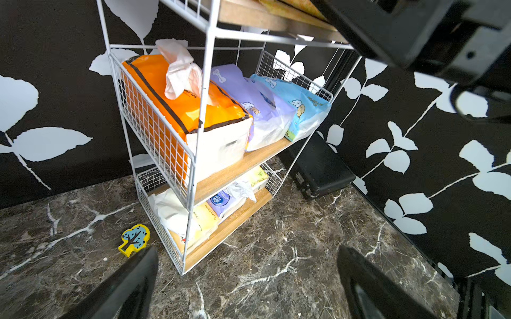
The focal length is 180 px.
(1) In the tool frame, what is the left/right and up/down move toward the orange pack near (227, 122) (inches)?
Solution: 1.0 inches left, 1.2 inches up.
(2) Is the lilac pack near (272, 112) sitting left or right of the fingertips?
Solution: Right.
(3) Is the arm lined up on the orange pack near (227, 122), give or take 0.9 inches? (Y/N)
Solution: N.
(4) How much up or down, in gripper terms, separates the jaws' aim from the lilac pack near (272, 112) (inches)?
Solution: 0.9 inches up.
